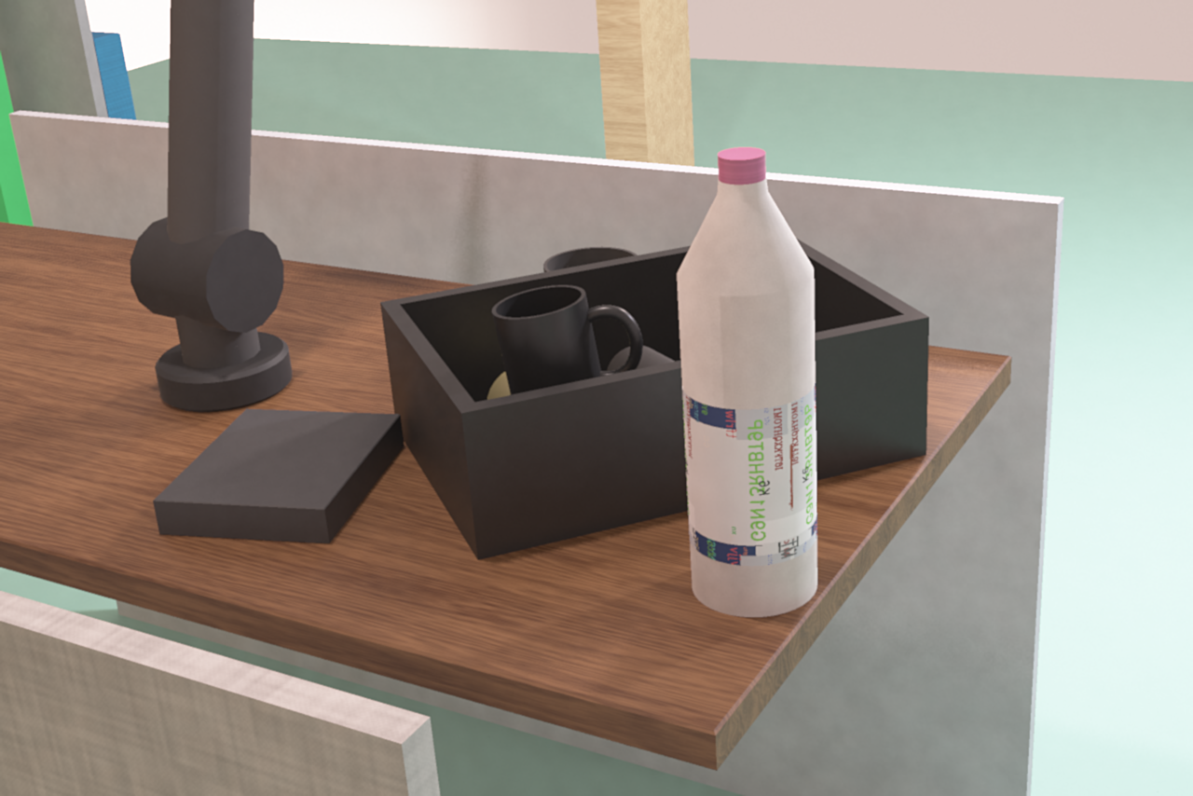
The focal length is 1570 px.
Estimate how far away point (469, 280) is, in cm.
186.7
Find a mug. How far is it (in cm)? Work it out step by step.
Location: (555, 337)
Endpoints: (500, 346), (633, 319)
Span in pixels = √((633 - 500)² + (346 - 319)²) = 136 px
Physical span ≈ 10.3 cm
Depth = focal length × physical span / span in pixels = 1570 × 10.3 / 136 = 118.9 cm
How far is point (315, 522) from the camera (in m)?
1.195
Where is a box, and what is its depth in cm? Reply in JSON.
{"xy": [281, 476], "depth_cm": 124.4}
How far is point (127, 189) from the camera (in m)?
2.098
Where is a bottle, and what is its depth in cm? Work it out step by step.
Location: (748, 400)
Endpoints: (741, 147), (755, 616)
Span in pixels = √((755 - 741)² + (616 - 147)²) = 469 px
Physical span ≈ 31.6 cm
Depth = focal length × physical span / span in pixels = 1570 × 31.6 / 469 = 105.8 cm
